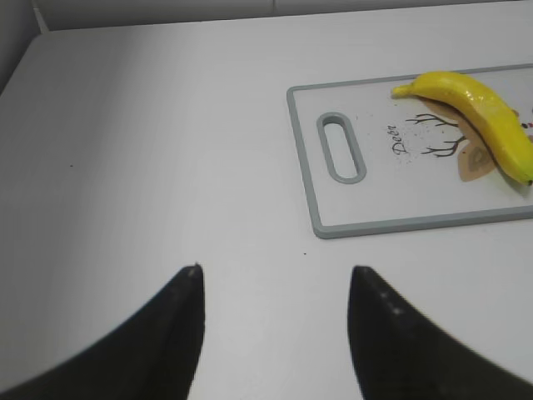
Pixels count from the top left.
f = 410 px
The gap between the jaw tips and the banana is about 43 cm.
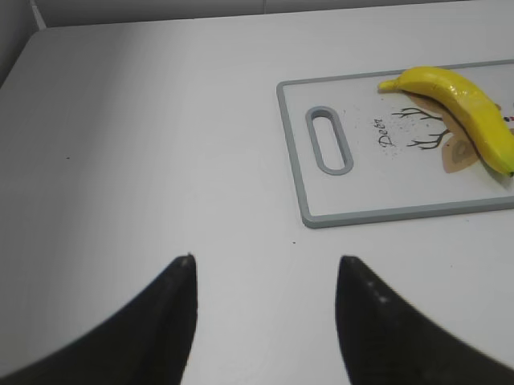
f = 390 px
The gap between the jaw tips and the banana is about 43 cm.
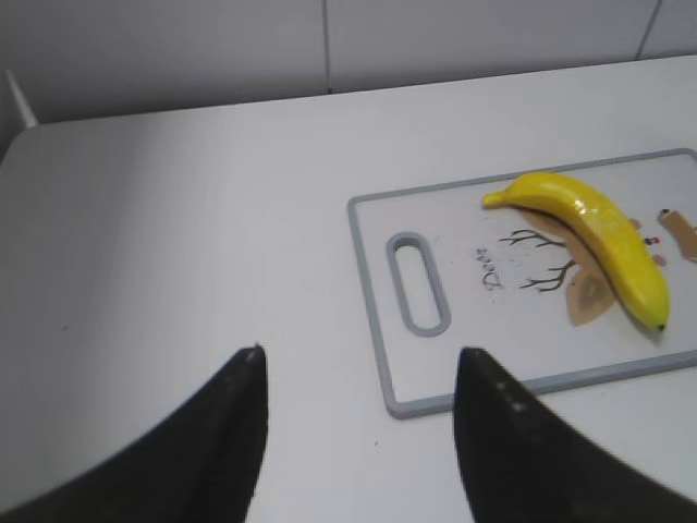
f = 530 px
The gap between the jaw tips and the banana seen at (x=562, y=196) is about 42 cm.
